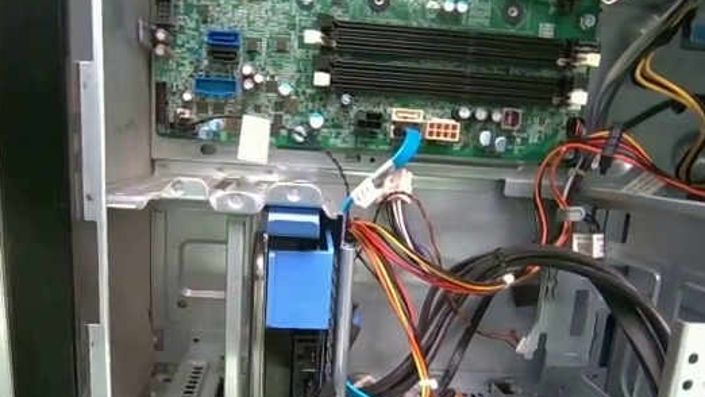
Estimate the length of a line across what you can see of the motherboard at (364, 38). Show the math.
Physical span ≈ 24.5 cm
Endpoints: (150, 29), (595, 49)
Span in pixels = √((595 - 150)² + (49 - 29)²) = 445 px
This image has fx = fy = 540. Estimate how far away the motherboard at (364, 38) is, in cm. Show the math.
Distance from the camera = focal length · physical span / span in pixels = 540 · 24.5 / 445 = 29.7 cm
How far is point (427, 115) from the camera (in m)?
0.308
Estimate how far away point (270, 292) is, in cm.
17.7
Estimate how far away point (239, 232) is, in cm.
17.7
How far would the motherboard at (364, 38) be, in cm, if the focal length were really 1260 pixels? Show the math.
Distance from the camera = focal length · physical span / span in pixels = 1260 · 24.5 / 445 = 69.4 cm
